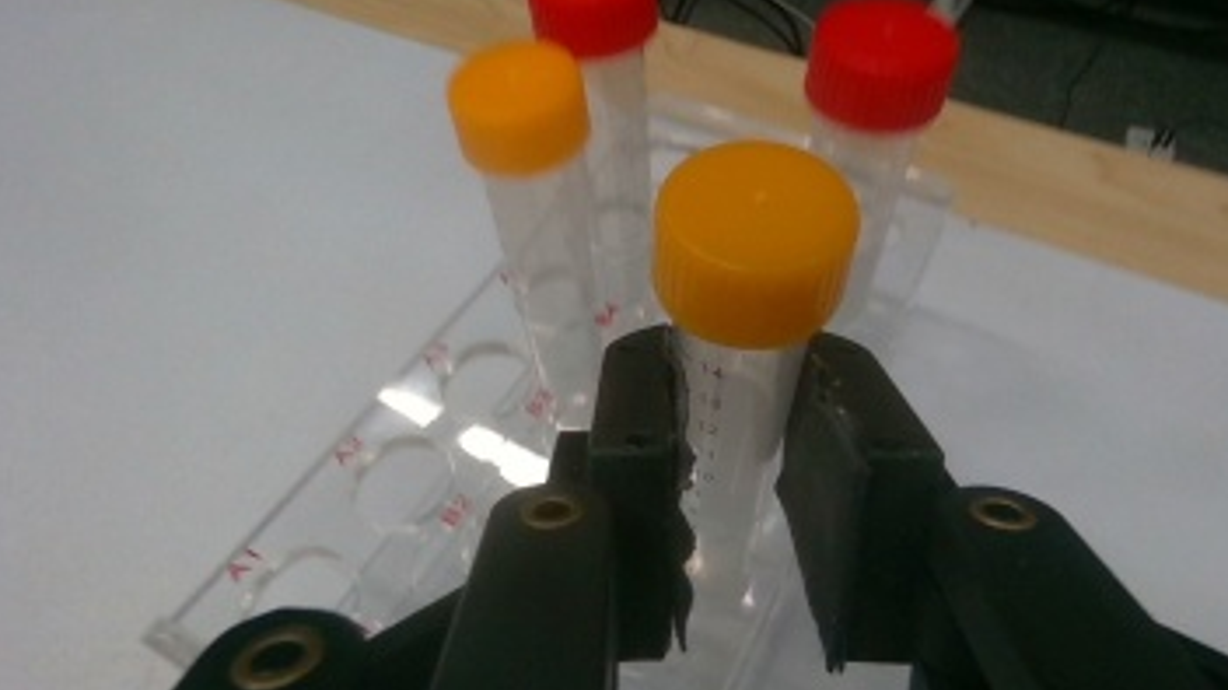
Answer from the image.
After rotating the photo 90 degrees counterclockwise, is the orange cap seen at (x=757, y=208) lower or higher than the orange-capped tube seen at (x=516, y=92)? Higher.
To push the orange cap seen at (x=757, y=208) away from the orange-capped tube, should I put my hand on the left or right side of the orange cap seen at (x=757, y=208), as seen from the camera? Left.
